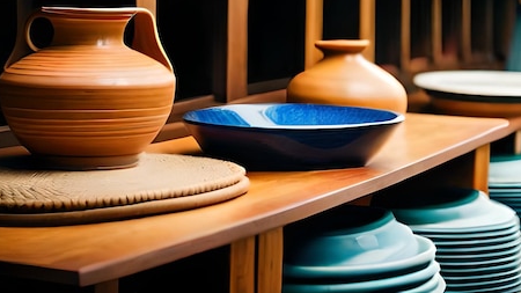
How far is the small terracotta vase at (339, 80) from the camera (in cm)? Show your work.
Endpoints: (287, 86), (407, 98)
True size: about 21.7 cm
Size in pixels = sqrt((407 - 287)^2 + (98 - 86)^2) = 121 px
Focal length: about 1290 px
Depth = focal length * true size / size in pixels = 1290 * 21.7 / 121 = 231.3 cm
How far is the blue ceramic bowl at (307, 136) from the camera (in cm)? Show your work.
Endpoints: (184, 120), (403, 120)
True size: about 32.2 cm
Size in pixels = 403 - 184 = 219 px
Depth = focal length * true size / size in pixels = 1290 * 32.2 / 219 = 189.7 cm
